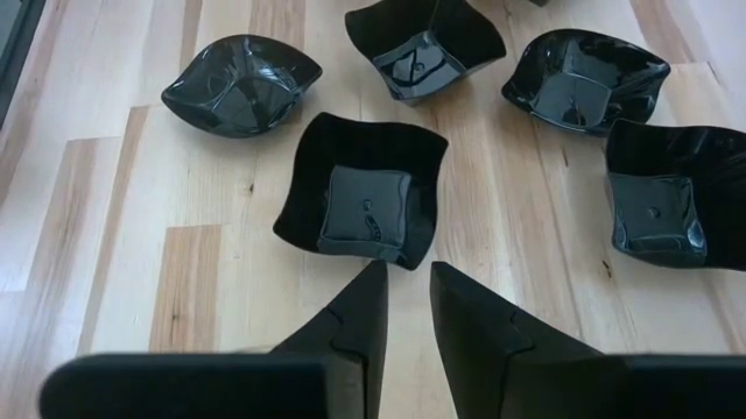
Operator: To reach the black mini plate located at [241, 85], does the glossy black plate located at [586, 82] need to go left or right, judging by the image?
Robot: left
Operator: Hey, can you tell me if the glossy black plate located at [586, 82] is wider than 14 centimeters?
Robot: nope
Operator: In the image, going from the glossy black plate located at [586, 82] to the leaf-shaped dish located at [677, 167], is the direction up or down?
Robot: down
Operator: Toward the black mini plate located at [241, 85]: must the leaf-shaped dish located at [677, 167] shift left or right in the frame?
Robot: left
Operator: Check this for me: is the black mini plate located at [241, 85] narrower than 20 centimeters?
Robot: yep
Operator: From what you can see on screen, is the leaf-shaped dish located at [677, 167] up or down from the black mini plate located at [241, 85]?
Robot: down
